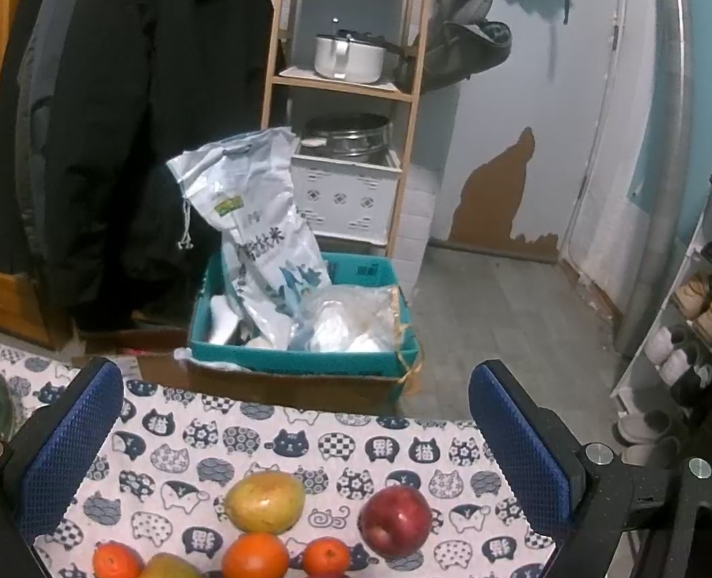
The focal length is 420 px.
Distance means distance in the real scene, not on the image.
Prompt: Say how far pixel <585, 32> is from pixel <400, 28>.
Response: 1000 mm

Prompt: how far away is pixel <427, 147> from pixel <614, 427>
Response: 1002 mm

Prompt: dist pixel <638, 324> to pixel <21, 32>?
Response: 1894 mm

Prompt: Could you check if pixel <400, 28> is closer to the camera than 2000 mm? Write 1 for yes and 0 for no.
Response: 1

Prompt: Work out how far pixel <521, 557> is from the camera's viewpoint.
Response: 362 mm

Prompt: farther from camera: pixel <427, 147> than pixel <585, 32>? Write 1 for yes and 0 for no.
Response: 0

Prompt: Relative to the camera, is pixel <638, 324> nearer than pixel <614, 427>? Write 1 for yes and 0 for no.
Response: 0

